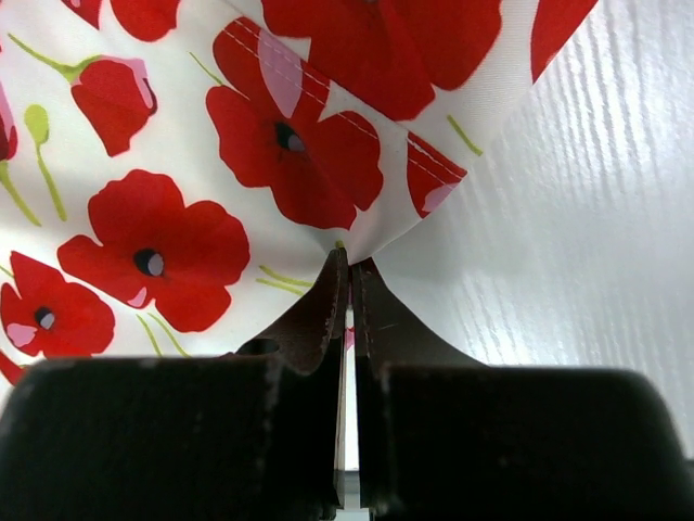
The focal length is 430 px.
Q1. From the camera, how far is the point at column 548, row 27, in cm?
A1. Around 11.4 centimetres.

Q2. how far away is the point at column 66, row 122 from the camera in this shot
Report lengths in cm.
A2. 15.4 centimetres from the camera.

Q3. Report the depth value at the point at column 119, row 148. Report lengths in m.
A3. 0.155 metres from the camera.

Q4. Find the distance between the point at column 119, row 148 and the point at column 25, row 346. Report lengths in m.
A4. About 0.115 metres apart.

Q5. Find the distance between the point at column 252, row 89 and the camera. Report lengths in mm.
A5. Its depth is about 139 millimetres.

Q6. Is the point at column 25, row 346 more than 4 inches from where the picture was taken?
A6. Yes

